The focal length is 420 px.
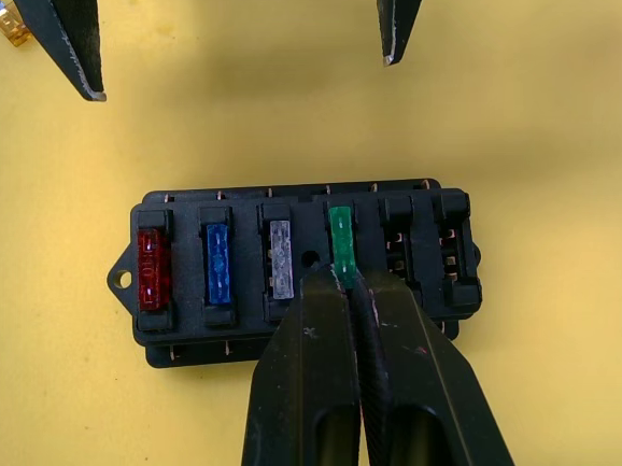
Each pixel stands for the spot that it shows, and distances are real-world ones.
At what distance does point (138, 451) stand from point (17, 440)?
0.03m

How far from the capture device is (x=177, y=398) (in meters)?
0.12

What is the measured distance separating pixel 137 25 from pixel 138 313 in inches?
4.00

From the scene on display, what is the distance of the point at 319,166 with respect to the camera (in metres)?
0.14

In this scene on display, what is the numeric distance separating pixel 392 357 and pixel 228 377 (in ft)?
0.24

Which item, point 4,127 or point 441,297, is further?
point 4,127

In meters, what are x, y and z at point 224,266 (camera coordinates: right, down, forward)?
(-0.021, 0.008, 0.101)

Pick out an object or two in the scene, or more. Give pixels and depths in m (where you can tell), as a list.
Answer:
- blue fuse [217,264]: 0.102 m
- red fuse [153,268]: 0.100 m
- grey fuse [282,258]: 0.104 m
- green fuse [339,248]: 0.104 m
- fuse box [301,272]

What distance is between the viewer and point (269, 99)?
0.14m

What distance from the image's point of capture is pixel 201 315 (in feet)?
0.34

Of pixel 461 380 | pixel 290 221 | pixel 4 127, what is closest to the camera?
pixel 461 380

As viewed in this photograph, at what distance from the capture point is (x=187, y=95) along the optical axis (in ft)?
0.46

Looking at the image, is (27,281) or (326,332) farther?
(27,281)

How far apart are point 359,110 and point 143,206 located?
0.257 ft

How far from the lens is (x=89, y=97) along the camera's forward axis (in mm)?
101

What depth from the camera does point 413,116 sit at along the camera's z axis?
0.15 metres

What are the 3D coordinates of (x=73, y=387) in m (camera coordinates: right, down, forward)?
(-0.068, 0.044, 0.118)

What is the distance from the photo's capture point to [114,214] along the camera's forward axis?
5.09 inches
